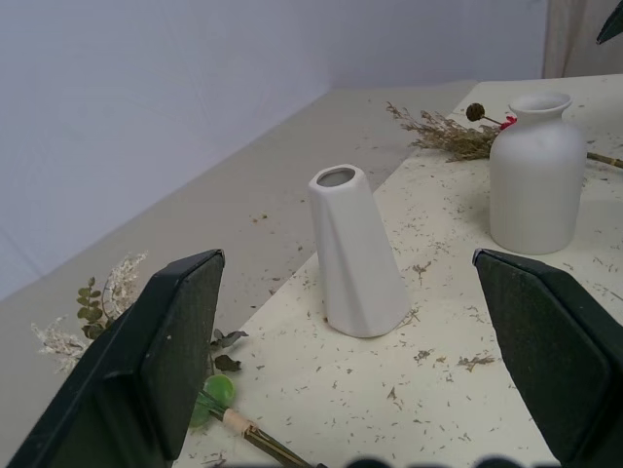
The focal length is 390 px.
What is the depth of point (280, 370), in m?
0.327
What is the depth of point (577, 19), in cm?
99.0
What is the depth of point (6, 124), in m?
0.505
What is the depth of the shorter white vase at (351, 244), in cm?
32.0
